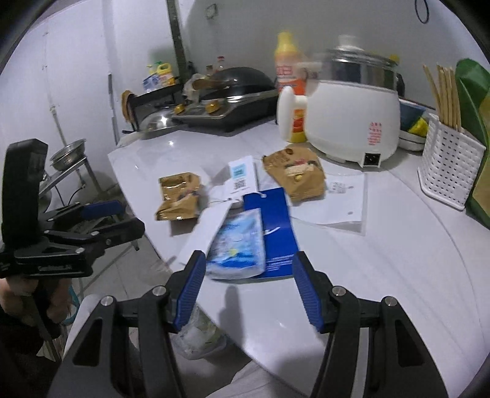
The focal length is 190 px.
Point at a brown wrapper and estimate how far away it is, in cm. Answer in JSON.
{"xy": [296, 169], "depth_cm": 24.3}
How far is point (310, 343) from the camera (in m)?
0.102
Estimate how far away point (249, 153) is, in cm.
35.8
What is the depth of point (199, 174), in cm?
31.9
